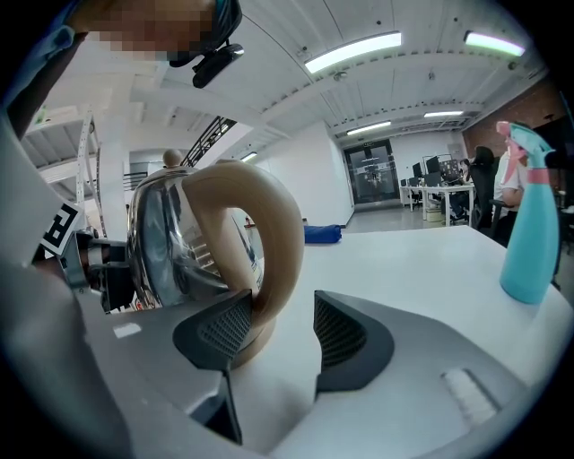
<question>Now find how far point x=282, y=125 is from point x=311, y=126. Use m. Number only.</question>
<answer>0.77</answer>
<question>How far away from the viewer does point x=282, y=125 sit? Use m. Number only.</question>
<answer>2.93</answer>
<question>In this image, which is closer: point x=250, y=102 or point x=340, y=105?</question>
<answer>point x=250, y=102</answer>
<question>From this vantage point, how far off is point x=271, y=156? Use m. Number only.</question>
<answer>3.83</answer>
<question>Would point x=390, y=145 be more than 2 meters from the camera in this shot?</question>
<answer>yes</answer>
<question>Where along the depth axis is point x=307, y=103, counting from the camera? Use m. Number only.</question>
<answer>2.22</answer>
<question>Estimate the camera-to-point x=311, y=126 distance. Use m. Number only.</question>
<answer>3.03</answer>
